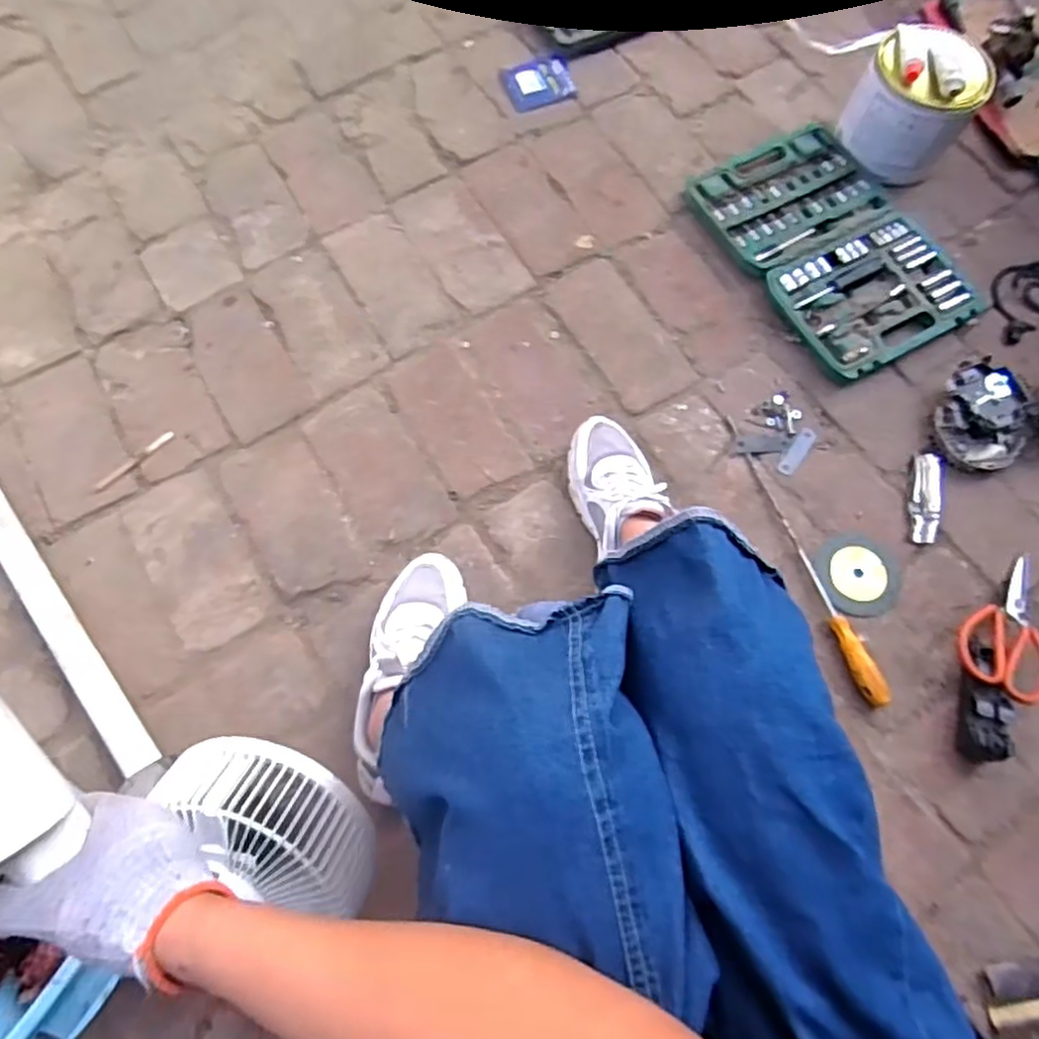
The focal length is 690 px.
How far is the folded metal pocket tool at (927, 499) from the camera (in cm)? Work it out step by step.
Edge pixels: (927, 452), (923, 546)
Real span parallel to the image plane ≈ 11.9 cm
Span in pixels = √((927 - 923)² + (546 - 452)²) = 94 px
Depth = focal length · real span / span in pixels = 690 · 11.9 / 94 = 87.4 cm
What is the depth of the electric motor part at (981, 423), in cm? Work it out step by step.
Edge pixels: (983, 358), (982, 473)
Real span parallel to the image plane ≈ 14.9 cm
Span in pixels = √((983 - 982)² + (473 - 358)²) = 115 px
Depth = focal length · real span / span in pixels = 690 · 14.9 / 115 = 89.4 cm
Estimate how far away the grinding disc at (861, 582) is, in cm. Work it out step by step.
Edge pixels: (817, 573), (898, 573)
Real span parallel to the image plane ≈ 10.0 cm
Span in pixels = 898 - 817 = 81 px
Depth = focal length · real span / span in pixels = 690 · 10.0 / 81 = 85.2 cm
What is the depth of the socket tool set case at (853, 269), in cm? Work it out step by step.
Edge pixels: (747, 152), (914, 351)
Real span parallel to the image plane ≈ 37.3 cm
Span in pixels = √((914 - 747)² + (351 - 152)²) = 260 px
Depth = focal length · real span / span in pixels = 690 · 37.3 / 260 = 99.0 cm
